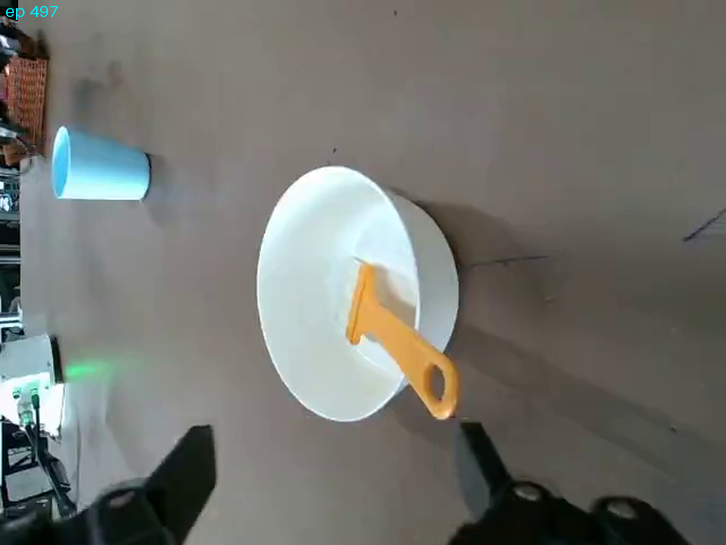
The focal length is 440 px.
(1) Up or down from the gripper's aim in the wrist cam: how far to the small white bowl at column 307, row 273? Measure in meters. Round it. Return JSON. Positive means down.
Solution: {"down_m": -0.04}
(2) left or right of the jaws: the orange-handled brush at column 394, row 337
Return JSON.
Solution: {"result": "right"}
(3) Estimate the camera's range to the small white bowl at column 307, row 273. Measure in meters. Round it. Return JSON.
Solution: {"result_m": 0.25}
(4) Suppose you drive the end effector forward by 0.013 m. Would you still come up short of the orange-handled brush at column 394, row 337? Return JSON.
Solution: {"result": true}
